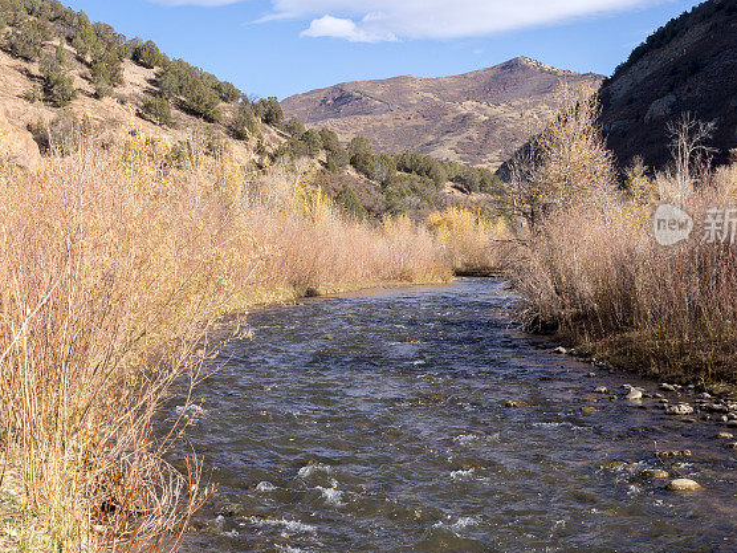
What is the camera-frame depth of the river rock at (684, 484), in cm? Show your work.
Opposite edges: (667, 485), (700, 485)
Physical span across the line of sight ≈ 31.5 cm
Apparent span = 700 - 667 = 33 px
Focal length ≈ 660 px
Distance from the camera = focal length · physical span / apparent span = 660 · 31.5 / 33 = 630.0 cm
